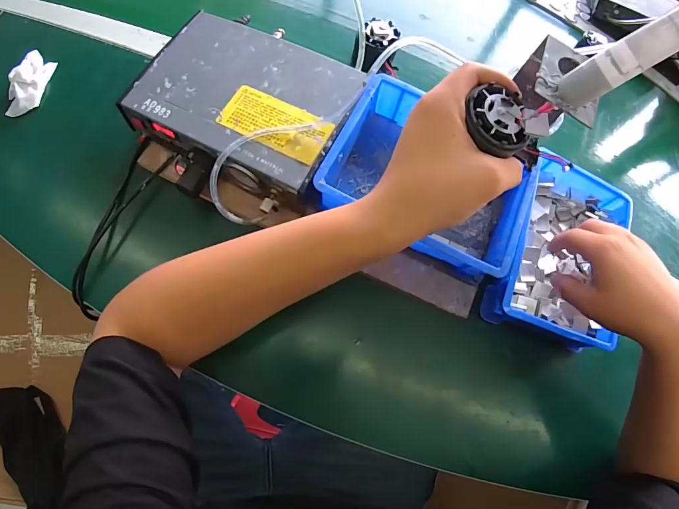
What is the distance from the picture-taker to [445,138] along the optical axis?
0.256m

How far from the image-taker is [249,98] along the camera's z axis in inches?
14.52

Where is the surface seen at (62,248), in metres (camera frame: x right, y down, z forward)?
(-0.367, -0.005, 0.446)

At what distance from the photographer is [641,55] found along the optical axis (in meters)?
0.179

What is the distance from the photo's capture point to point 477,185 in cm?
25.4

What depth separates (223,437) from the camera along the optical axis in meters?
0.507

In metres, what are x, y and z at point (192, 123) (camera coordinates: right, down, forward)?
(-0.144, -0.121, 0.357)

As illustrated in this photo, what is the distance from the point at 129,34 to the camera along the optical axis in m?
0.450

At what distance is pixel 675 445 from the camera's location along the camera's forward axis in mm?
259

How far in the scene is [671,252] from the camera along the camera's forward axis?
0.464 metres

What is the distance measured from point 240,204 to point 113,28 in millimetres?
355

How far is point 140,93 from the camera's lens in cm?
35.9

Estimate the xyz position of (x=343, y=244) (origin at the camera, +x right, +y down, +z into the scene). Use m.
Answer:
(0.003, -0.007, 0.280)
